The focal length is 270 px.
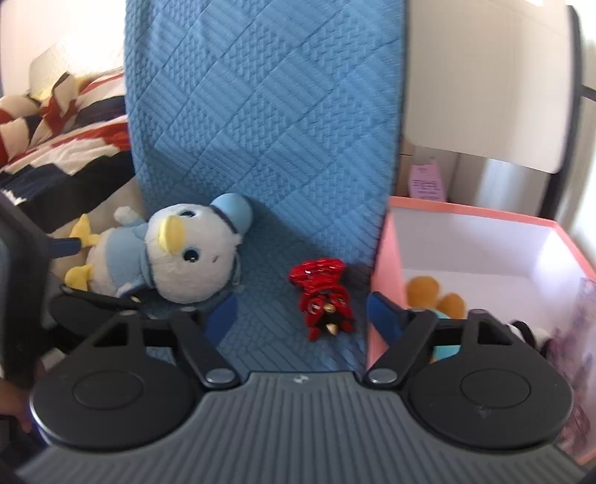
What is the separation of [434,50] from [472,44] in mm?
62

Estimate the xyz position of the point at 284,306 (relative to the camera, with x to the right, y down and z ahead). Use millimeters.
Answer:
(-22, 99, 346)

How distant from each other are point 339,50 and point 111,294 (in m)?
0.385

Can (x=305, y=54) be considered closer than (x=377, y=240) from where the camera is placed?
Yes

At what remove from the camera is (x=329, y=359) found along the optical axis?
282 millimetres

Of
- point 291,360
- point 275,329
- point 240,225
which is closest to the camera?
point 291,360

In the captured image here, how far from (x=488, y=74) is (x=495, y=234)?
9.11 inches

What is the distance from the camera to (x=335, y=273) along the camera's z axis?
0.324 metres

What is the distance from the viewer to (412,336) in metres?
0.072

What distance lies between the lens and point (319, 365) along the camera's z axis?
10.87 inches

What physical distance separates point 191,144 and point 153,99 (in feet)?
0.287

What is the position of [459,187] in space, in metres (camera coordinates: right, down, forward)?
(0.722, -0.199, 1.084)

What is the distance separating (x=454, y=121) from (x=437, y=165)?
0.852 meters

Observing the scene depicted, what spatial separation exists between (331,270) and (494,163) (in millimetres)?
827

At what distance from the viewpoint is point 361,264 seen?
0.344m

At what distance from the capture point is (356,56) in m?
0.223

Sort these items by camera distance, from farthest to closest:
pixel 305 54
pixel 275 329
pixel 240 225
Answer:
pixel 240 225
pixel 275 329
pixel 305 54

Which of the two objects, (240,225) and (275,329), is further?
(240,225)

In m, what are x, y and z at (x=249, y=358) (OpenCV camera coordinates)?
(-0.059, 0.146, 0.282)

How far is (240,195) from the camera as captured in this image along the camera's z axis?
36.5 centimetres

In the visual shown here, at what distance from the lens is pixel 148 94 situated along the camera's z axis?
0.942ft

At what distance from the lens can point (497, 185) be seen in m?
0.737
